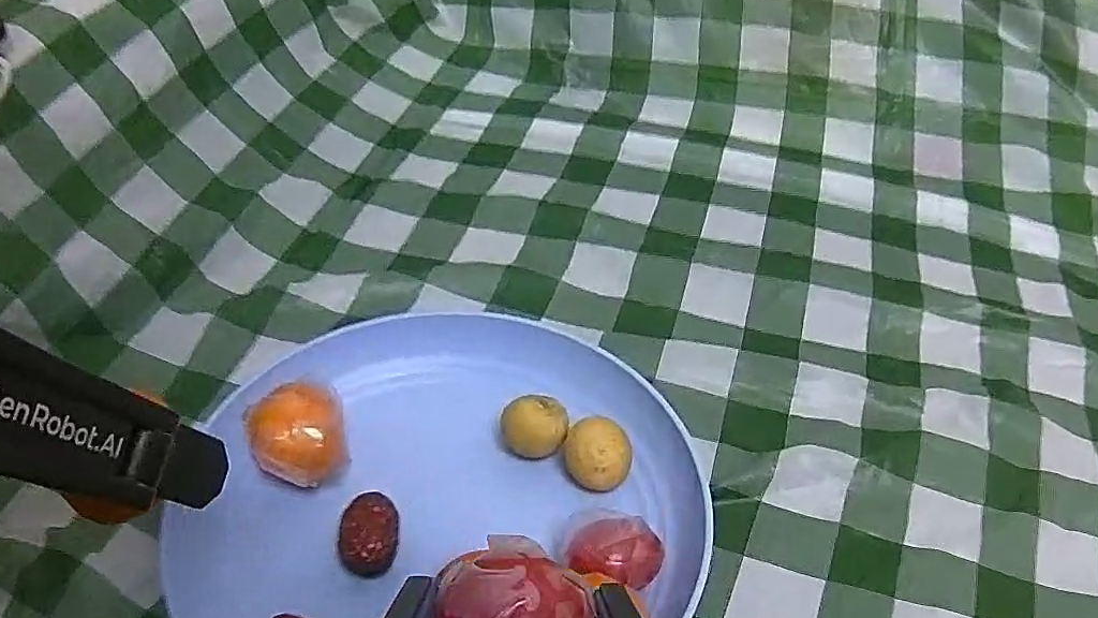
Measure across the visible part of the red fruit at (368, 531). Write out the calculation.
Real size ≈ 3.0 cm
Edges: (368, 493), (368, 576)
Size in the image = 576 - 493 = 83 px
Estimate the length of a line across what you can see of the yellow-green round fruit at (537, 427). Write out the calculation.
Real size ≈ 2.5 cm
Edges: (501, 427), (566, 427)
Size in the image = 566 - 501 = 65 px
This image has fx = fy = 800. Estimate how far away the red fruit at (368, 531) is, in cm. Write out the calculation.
Distance from the camera = focal length · real size / size in the image = 800 · 3.0 / 83 = 28.9 cm
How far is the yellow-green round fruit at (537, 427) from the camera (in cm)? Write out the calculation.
Distance from the camera = focal length · real size / size in the image = 800 · 2.5 / 65 = 30.8 cm
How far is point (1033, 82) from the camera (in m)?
0.419
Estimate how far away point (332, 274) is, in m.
0.399
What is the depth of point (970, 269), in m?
0.383
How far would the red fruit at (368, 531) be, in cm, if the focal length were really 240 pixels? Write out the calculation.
Distance from the camera = focal length · real size / size in the image = 240 · 3.0 / 83 = 8.7 cm
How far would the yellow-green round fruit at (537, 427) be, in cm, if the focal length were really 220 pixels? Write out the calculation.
Distance from the camera = focal length · real size / size in the image = 220 · 2.5 / 65 = 8.5 cm
